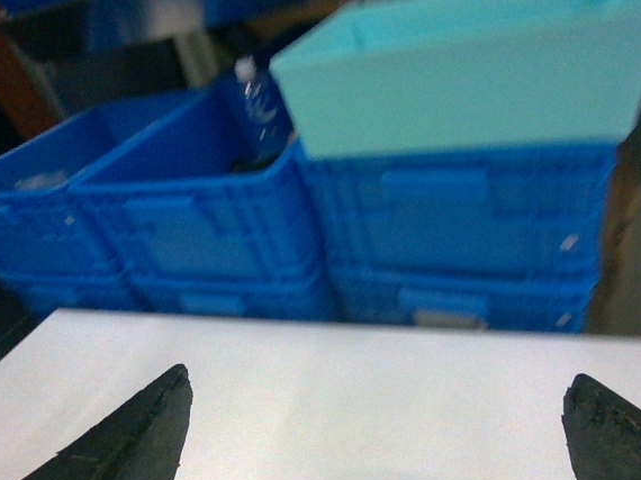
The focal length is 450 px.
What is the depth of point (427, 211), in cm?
48.6
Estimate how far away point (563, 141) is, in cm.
39.1
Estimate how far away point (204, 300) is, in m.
0.638
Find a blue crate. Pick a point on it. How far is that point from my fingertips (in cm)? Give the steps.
Where the fingertips would meet: at (375, 380), depth ≈ 10.1 cm
Blue crate: at (509, 213), depth ≈ 45.6 cm
Forward = object depth - fingertip depth = 45.6 - 10.1 = 35.5 cm
Right of the fingertips ≈ 16.7 cm
Down from the fingertips ≈ -8.9 cm
Distance = sqrt(forward^2 + right^2 + down^2) = sqrt(35.5^2 + 16.7^2 + (-8.9)^2) = 40.2 cm
